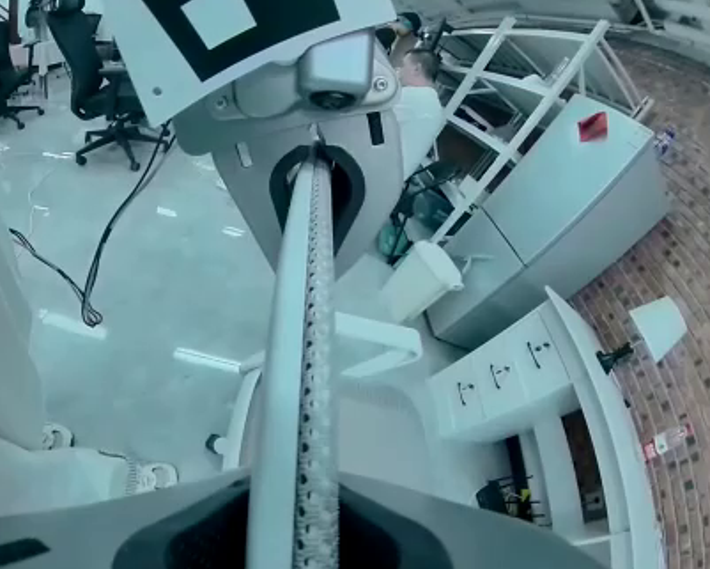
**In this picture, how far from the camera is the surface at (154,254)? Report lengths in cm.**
Roughly 98.5 centimetres.

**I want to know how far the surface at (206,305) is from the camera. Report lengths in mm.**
It's about 959 millimetres away.

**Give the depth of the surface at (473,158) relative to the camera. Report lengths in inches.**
I'd estimate 96.1 inches.

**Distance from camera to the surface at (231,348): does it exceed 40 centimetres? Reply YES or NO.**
YES

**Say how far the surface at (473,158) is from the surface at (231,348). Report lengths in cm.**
Estimated: 261.5 centimetres.

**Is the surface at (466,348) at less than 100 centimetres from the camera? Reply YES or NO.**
NO

